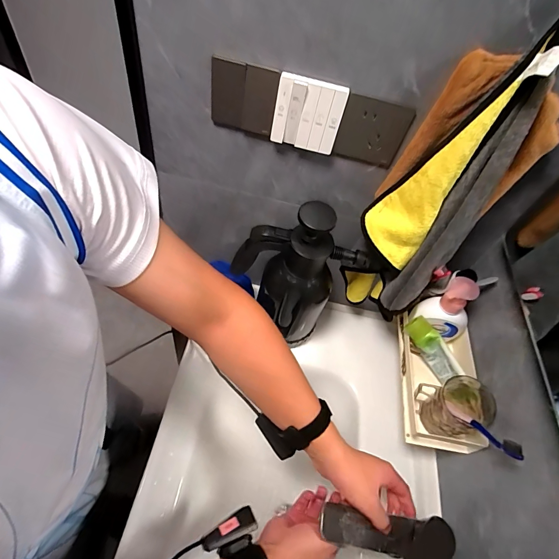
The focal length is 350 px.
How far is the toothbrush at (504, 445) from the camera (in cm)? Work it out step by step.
Edge pixels: (447, 409), (523, 456)
Real size across the view ≈ 11.8 cm
Size in pixels = √((523 - 447)² + (456 - 409)²) = 89 px
Depth = focal length × real size / size in pixels = 350 × 11.8 / 89 = 46.4 cm
